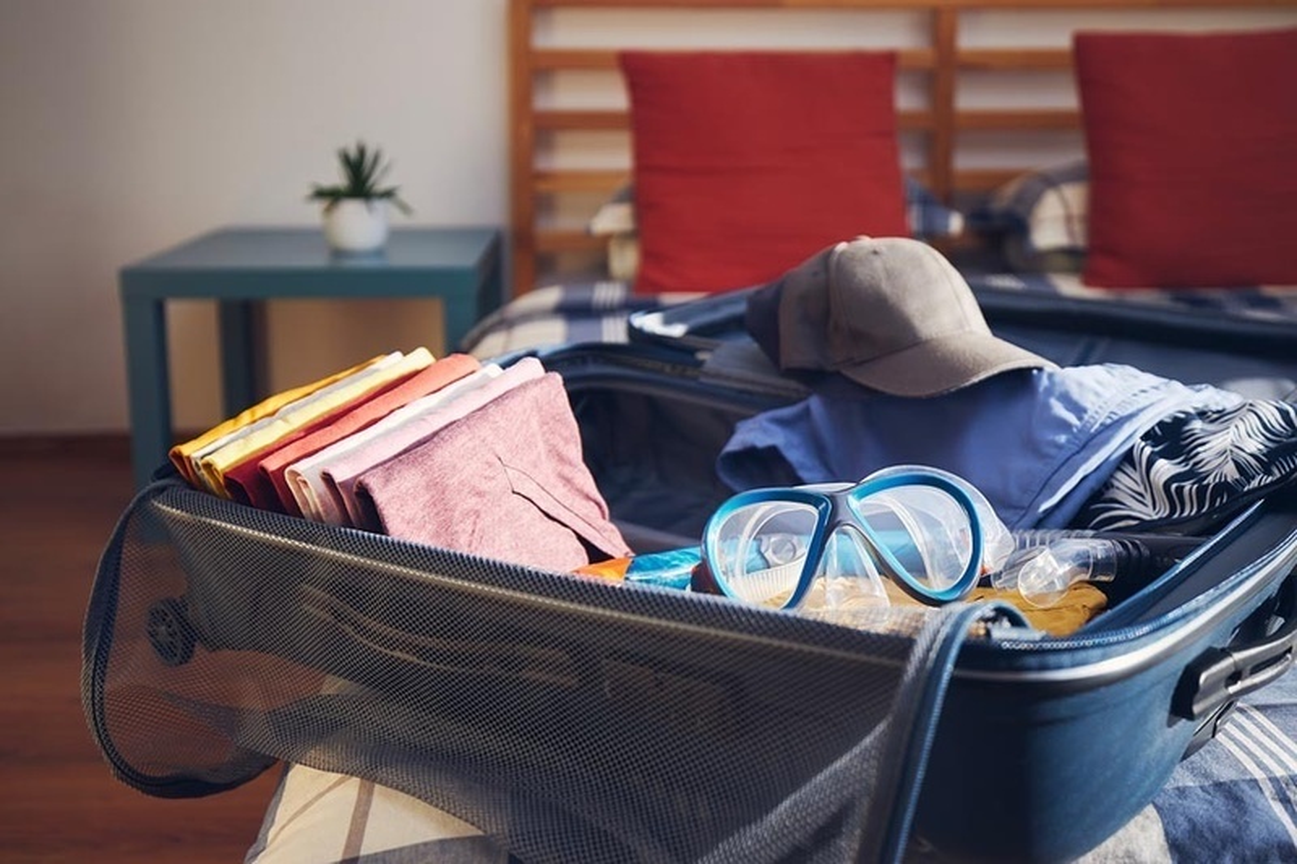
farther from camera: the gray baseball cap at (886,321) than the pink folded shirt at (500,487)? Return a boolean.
True

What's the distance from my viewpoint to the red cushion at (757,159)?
335.3 centimetres.

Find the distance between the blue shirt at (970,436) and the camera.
182.4 centimetres.

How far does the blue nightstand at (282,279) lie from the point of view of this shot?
331.4 centimetres.

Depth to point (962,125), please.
385.0 centimetres.

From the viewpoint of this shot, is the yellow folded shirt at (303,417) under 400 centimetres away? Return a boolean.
True

